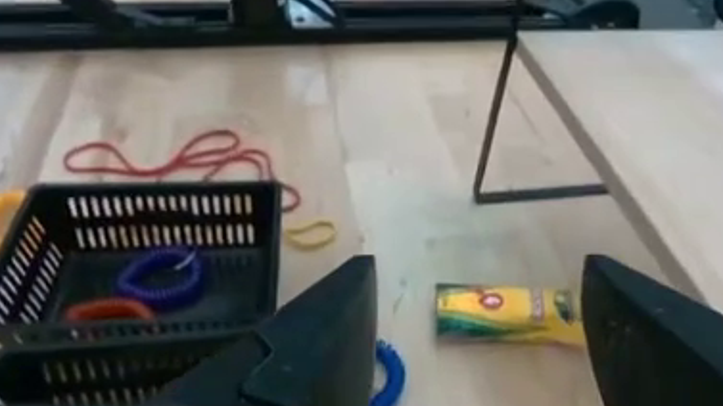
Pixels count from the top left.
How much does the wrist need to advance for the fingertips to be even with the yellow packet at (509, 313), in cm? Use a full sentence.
Depth-wise, along the approach, the yellow packet at (509, 313) lies in front of the fingers by 23.6 cm.
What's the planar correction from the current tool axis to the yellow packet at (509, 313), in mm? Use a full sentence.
The gripper should go 46 mm to the right and 162 mm down.
